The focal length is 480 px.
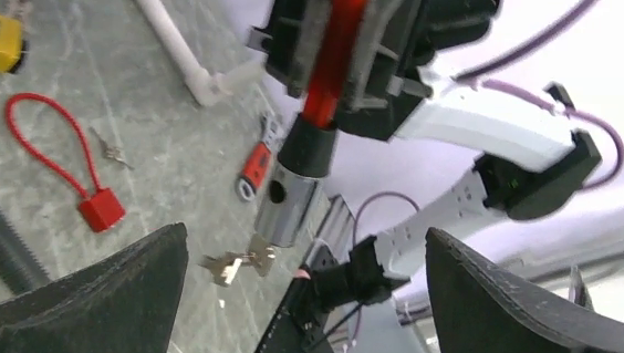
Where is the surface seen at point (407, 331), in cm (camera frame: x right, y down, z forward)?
(21.3, 34.3, 104.8)

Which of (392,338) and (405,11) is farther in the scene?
(392,338)

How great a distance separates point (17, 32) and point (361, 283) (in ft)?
1.649

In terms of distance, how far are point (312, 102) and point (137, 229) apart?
13.89 inches

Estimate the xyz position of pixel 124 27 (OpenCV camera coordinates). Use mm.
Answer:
(-231, -185, 595)

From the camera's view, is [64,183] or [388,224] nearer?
[64,183]

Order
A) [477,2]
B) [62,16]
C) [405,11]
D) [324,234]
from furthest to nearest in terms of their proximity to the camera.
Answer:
1. [324,234]
2. [62,16]
3. [477,2]
4. [405,11]

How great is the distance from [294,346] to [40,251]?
1.197ft

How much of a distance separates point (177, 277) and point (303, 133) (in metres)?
0.083

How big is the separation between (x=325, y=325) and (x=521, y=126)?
1.462ft

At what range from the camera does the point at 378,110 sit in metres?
0.348

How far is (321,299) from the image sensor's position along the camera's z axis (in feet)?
2.371

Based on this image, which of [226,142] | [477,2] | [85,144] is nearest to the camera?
[477,2]

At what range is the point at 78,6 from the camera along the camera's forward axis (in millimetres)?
537

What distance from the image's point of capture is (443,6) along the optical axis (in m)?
0.297

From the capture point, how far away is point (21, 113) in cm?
42.1

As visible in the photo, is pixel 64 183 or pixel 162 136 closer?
pixel 64 183

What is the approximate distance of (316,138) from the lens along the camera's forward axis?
0.199 meters

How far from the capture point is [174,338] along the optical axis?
472 millimetres

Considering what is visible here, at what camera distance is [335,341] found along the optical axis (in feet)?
2.432

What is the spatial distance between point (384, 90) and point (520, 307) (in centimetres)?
15.7

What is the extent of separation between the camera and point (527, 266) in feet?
3.151

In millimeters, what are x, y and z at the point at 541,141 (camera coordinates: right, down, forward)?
(212, -32, 432)
